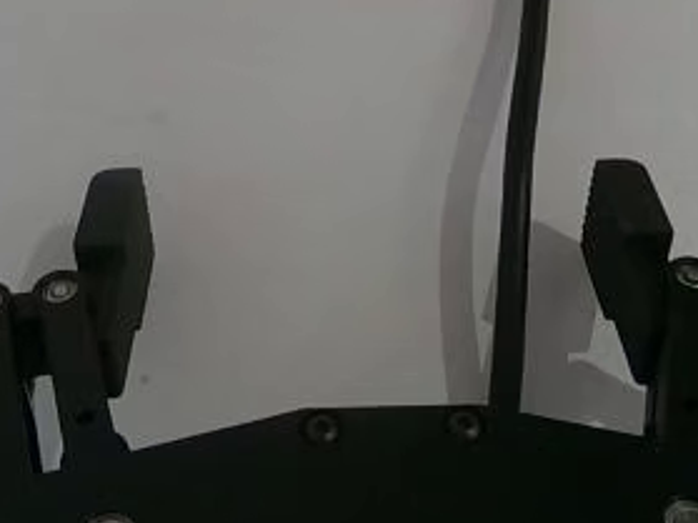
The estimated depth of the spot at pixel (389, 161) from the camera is 17.8 centimetres.
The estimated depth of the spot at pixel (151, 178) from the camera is 17.5 centimetres.
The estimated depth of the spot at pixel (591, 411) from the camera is 16.5 centimetres.
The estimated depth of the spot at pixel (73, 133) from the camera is 17.8 centimetres.
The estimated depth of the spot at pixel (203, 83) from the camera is 18.2 centimetres.
